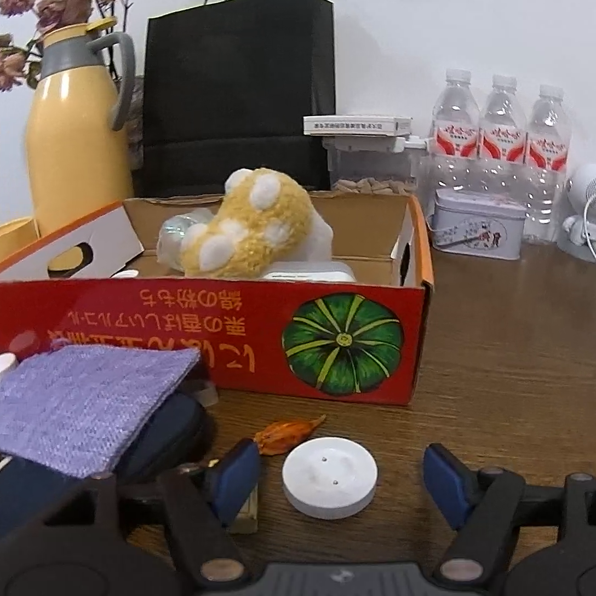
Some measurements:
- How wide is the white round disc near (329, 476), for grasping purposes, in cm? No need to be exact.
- ~4 cm
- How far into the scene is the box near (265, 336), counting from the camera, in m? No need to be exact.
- ~0.20 m
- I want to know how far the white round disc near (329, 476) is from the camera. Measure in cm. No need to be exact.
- ~16 cm
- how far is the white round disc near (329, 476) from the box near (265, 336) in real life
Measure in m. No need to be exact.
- ~0.08 m
